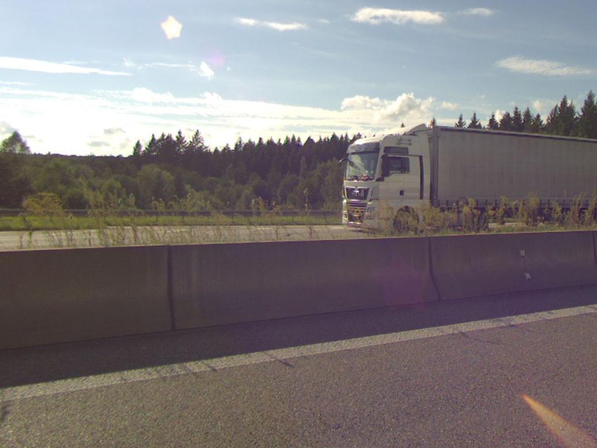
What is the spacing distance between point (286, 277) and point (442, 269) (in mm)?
2332

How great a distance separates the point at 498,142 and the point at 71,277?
20.9 metres

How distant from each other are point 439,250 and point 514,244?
148 cm

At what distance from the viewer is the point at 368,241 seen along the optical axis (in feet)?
24.2

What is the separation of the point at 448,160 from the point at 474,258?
585 inches

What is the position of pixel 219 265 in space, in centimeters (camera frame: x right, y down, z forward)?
(-85, 43, 650)

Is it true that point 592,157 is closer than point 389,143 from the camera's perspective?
No

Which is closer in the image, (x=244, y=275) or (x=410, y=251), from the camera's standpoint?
(x=244, y=275)

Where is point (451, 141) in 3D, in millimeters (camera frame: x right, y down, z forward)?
(6148, -3147, 22482)

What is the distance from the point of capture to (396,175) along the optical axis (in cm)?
2196

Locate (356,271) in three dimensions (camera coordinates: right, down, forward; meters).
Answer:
(0.74, 0.56, 7.28)

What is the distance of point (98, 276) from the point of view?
5864 millimetres

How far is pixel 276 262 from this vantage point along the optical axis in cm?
678

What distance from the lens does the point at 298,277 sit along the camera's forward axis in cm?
689

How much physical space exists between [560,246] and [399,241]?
10.5ft

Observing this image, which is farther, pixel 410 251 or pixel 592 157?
pixel 592 157

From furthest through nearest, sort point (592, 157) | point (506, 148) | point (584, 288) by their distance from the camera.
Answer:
point (592, 157)
point (506, 148)
point (584, 288)

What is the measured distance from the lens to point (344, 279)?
23.4ft

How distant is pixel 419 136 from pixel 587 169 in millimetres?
10015

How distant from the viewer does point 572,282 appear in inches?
342

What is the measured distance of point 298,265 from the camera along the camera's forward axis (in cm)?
685

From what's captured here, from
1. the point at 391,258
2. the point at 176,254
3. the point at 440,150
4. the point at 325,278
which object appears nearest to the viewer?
the point at 176,254

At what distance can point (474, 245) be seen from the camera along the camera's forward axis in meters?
8.25
